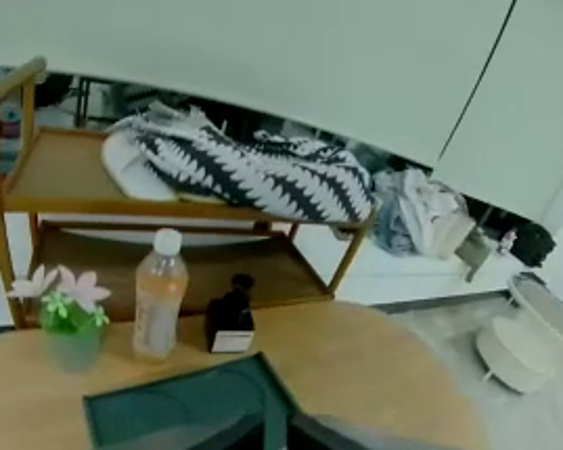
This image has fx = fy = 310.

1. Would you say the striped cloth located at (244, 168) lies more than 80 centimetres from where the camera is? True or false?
False.
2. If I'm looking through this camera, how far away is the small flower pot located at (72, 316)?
Estimated at 33 centimetres.
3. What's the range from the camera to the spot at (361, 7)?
Roughly 88 centimetres.
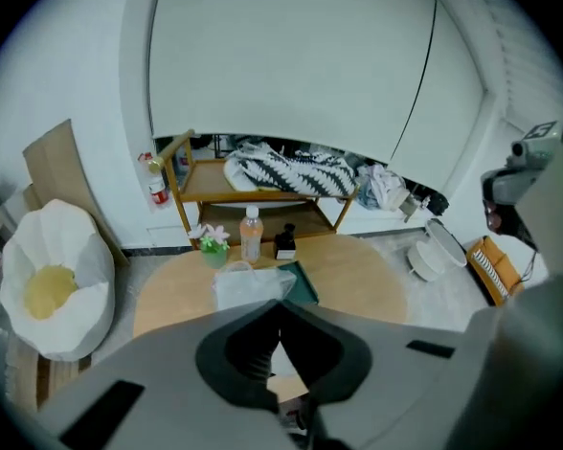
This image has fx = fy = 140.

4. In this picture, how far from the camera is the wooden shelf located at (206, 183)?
Looks like 46 centimetres.
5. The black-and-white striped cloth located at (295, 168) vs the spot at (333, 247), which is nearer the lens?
It's the black-and-white striped cloth located at (295, 168).
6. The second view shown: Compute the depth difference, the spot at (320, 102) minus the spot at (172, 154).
The gap is 37 centimetres.
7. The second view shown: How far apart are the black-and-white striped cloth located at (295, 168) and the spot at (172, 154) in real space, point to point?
Somewhere around 36 centimetres.
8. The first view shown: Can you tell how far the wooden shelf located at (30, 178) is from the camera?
I'd say 39 centimetres.
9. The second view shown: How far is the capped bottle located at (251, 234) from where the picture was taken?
That's 38 centimetres.
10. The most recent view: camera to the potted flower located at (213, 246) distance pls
Somewhere near 39 centimetres.
